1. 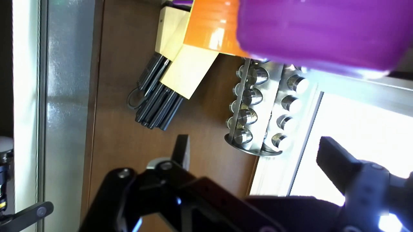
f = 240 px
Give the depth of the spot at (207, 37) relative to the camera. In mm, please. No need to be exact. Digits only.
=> 181
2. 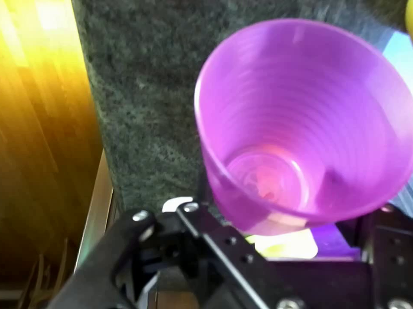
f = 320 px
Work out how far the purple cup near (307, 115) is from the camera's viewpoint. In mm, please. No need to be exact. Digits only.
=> 166
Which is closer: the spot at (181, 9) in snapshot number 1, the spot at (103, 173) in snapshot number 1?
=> spot at (181, 9) in snapshot number 1
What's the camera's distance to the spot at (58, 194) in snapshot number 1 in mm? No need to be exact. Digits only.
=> 778
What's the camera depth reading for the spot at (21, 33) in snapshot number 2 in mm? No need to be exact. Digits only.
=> 1140
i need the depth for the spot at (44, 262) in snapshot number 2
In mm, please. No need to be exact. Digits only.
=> 2532
